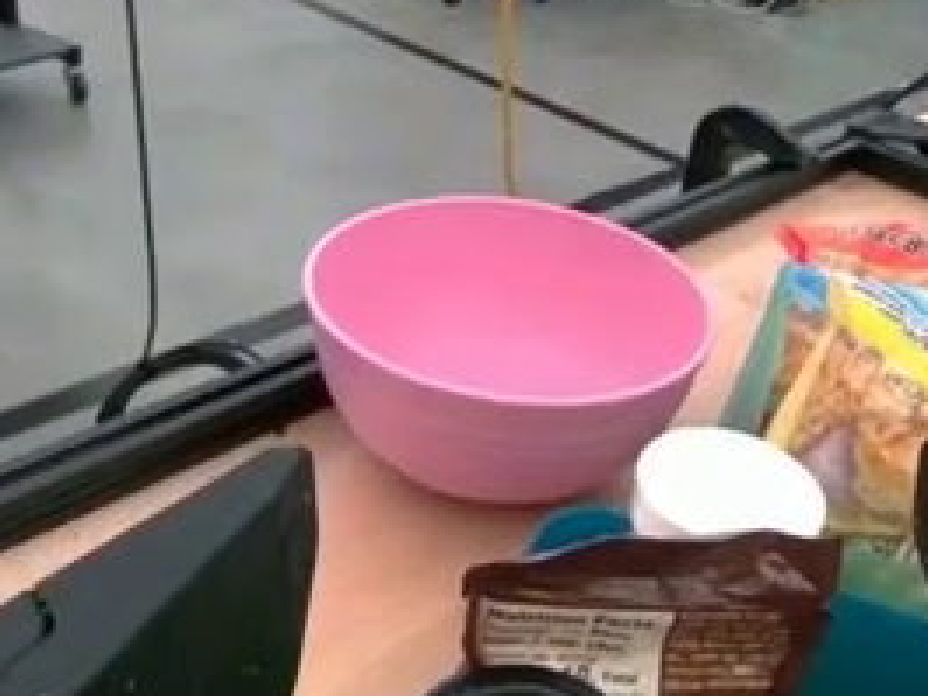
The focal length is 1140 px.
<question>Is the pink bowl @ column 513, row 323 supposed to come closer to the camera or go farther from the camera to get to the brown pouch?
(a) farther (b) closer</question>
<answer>b</answer>
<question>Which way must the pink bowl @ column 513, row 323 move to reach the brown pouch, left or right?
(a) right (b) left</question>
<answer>a</answer>
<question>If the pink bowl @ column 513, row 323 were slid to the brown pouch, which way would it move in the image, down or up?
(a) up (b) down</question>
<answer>b</answer>
